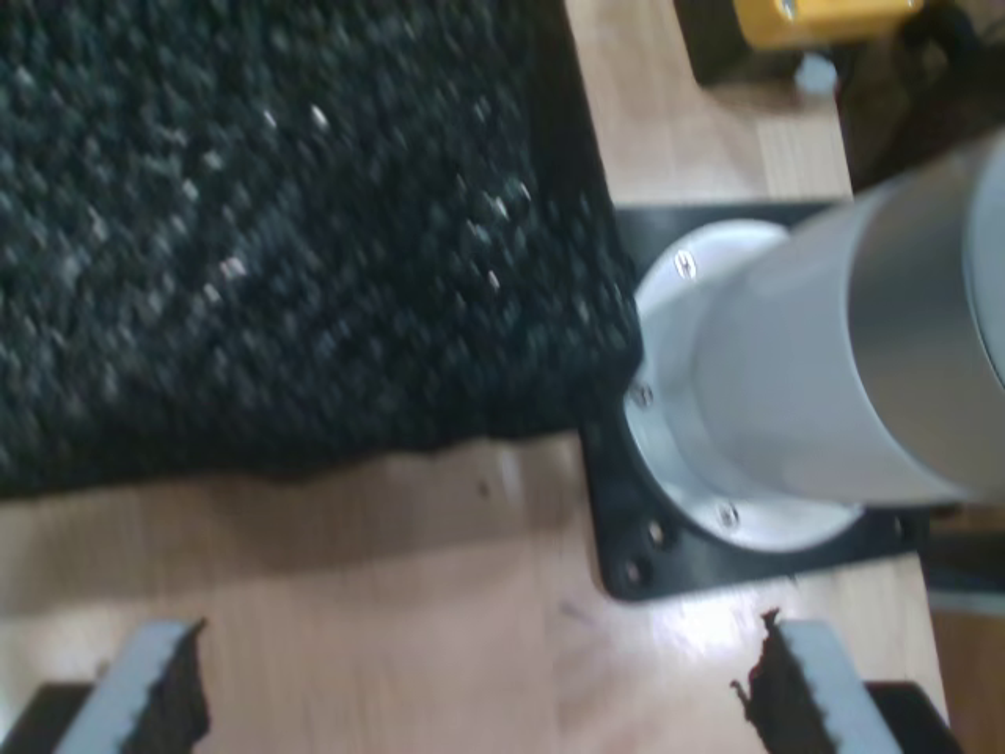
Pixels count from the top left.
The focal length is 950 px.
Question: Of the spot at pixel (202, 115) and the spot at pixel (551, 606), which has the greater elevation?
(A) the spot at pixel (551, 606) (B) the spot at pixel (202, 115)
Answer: B

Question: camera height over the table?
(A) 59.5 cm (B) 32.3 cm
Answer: B

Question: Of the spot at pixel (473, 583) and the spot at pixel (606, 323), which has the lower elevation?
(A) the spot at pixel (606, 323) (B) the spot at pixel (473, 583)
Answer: B

